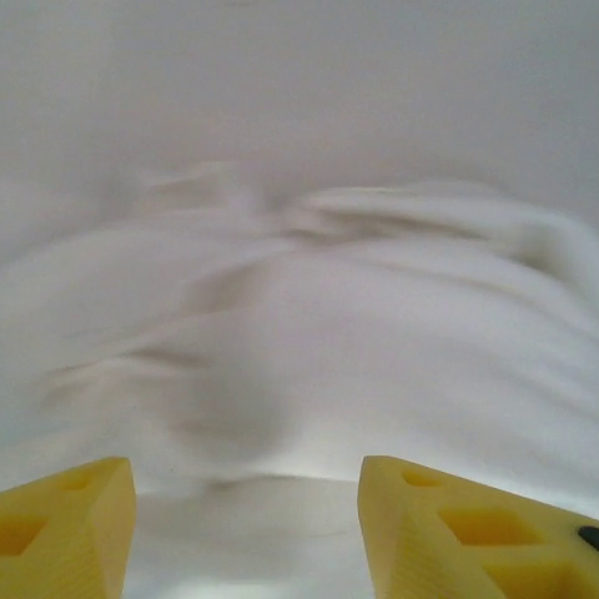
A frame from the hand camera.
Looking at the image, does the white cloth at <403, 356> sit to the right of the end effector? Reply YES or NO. YES.
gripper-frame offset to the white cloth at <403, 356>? Right 63 mm, then down 33 mm, then forward 96 mm.
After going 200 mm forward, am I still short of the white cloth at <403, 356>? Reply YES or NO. NO.
